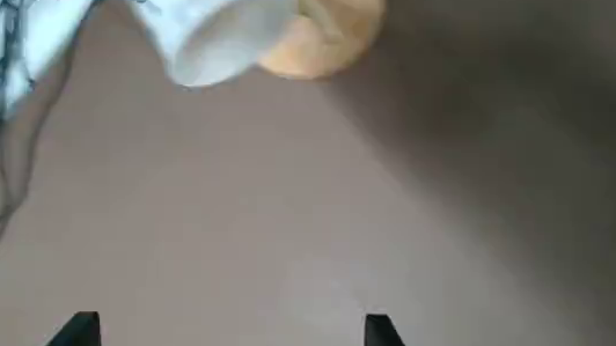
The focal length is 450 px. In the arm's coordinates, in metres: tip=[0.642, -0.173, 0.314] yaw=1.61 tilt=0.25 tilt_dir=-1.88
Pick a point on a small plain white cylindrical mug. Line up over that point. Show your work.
Small plain white cylindrical mug: pixel (212, 34)
Where the gripper would land: (328, 211)
Offset right in the image ≈ -0.056 m
Offset up in the image ≈ 0.135 m
Image right, in the arm's axes = (cos(yaw), sin(yaw)) = (cos(1.61), sin(1.61)) = (-0.039, 0.999)
Image up, in the arm's axes = (-sin(yaw), cos(yaw)) = (-0.999, -0.039)
Move = offset right * image right + offset up * image up = -0.056 * (-0.039, 0.999) + 0.135 * (-0.999, -0.039) = (-0.133, -0.061) m
Goal = tip + move = (0.642, -0.173) + (-0.133, -0.061) = (0.509, -0.234) m
Distance to move = sqrt((-0.133)^2 + (-0.061)^2) = 0.146 m
Lined up before the move (within 0.02 m)? 0.146 >= 0.02, so no
